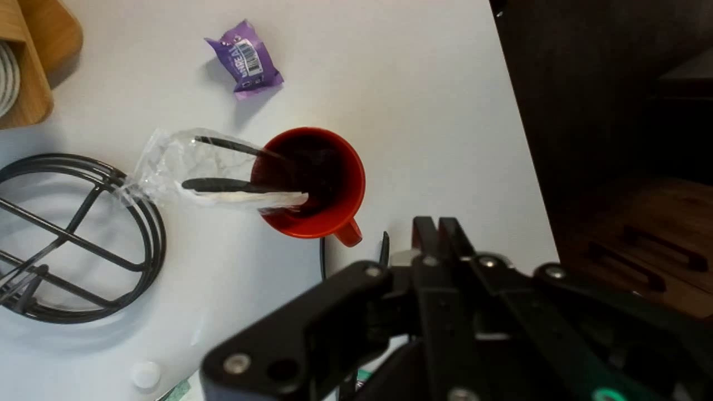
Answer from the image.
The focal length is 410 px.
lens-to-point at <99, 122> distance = 14.6 in
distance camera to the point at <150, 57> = 14.4 in
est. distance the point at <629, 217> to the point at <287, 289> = 45.1 in
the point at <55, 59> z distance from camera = 13.5 in
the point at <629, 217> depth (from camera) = 47.0 in
